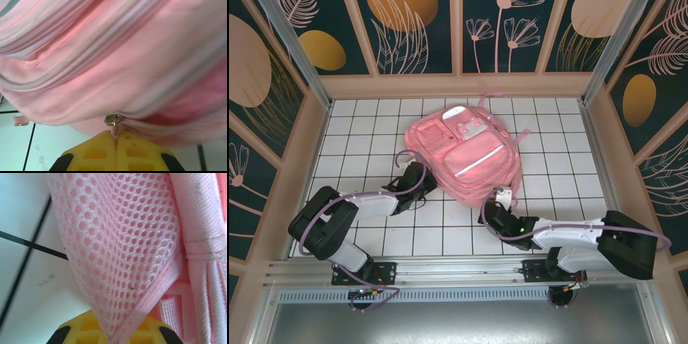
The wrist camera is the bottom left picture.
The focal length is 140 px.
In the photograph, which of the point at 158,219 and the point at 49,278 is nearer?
the point at 158,219

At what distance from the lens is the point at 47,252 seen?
4.23 inches

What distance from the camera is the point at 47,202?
11.1cm

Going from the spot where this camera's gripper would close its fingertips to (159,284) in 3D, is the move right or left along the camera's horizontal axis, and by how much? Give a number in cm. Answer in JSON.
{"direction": "right", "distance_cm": 1.9}

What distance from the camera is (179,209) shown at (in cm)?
6.2

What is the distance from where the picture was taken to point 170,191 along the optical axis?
0.064 m

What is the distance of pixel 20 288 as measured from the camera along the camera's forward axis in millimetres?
95

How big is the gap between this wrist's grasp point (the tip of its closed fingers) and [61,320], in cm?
4.5

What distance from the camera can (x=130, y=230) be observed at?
0.218 ft

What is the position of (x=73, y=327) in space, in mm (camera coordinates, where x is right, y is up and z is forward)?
(-18, -31, 63)

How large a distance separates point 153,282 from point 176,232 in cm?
2.4

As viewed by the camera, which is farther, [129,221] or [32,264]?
[32,264]

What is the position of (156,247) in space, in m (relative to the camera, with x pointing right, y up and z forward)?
(0.019, 0.005, 0.062)

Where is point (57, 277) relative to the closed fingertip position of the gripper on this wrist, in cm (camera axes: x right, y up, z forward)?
(-4.5, 2.0, 1.6)

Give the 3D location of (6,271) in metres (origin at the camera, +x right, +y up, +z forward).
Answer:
(-0.070, -0.008, 0.092)

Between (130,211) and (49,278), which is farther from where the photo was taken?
(49,278)

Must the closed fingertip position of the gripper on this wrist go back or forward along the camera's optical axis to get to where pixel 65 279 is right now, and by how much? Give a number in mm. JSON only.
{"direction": "forward", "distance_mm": 19}

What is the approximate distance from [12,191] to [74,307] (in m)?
0.097

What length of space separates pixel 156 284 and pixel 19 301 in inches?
3.56

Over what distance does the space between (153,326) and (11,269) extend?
0.313 ft

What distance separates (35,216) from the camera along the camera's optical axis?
4.14 inches

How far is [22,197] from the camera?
102mm

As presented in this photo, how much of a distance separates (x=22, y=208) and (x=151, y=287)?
10.4cm

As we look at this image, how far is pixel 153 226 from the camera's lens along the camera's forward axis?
64 millimetres
